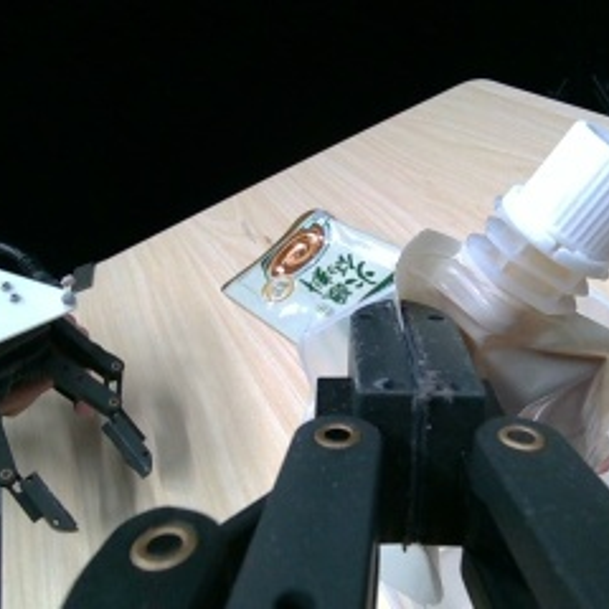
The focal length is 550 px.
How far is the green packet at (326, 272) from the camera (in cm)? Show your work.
True size ~ 11.2 cm
Opposite edges: (269, 324), (369, 234)
Size in the image = sqrt((369 - 269)**2 + (324 - 234)**2) = 135 px
Depth = focal length * true size / size in the image = 550 * 11.2 / 135 = 45.6 cm
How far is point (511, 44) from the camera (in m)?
1.221
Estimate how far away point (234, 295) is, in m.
0.467
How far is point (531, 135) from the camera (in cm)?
53.7
